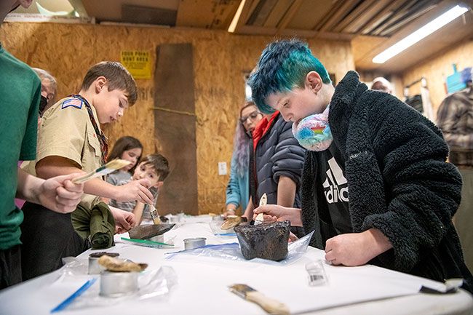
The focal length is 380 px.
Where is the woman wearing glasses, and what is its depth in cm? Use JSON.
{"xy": [241, 160], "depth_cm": 252.5}
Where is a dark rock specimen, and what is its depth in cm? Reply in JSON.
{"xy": [264, 240], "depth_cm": 93.5}
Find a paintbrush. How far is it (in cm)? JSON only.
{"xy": [102, 171], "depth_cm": 75.1}
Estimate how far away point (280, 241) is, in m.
0.938
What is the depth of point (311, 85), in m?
1.213
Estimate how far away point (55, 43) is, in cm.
318.0
